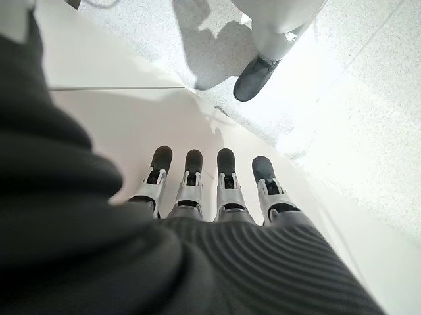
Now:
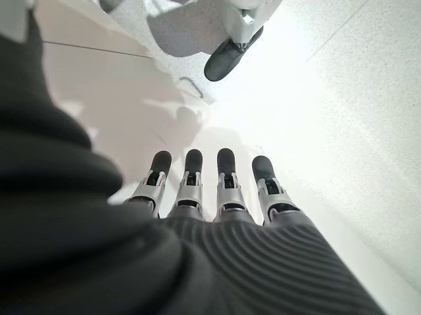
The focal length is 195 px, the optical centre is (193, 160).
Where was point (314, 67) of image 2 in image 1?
[355, 73]
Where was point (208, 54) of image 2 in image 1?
[238, 76]
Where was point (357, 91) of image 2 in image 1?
[410, 94]
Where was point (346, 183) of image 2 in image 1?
[413, 199]
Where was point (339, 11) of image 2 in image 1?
[375, 13]
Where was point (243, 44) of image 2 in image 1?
[276, 61]
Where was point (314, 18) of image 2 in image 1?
[348, 24]
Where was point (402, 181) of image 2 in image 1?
out of view
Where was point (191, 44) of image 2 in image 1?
[218, 68]
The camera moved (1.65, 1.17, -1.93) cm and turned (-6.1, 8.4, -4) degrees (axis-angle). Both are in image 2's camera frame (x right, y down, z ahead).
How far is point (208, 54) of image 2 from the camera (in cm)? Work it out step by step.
In image 1: (238, 76)
Lens distortion: small
With the camera's turn undone = (238, 76) rotated by (6.1, -8.4, 4) degrees = (217, 55)
Parallax in x = 217 − 208 = 9 px, too small to triangulate
Estimated depth ≈ 53.4 cm
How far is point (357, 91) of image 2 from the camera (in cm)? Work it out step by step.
In image 1: (410, 94)
Lens distortion: too large to triangulate
Estimated depth ≈ 52.9 cm
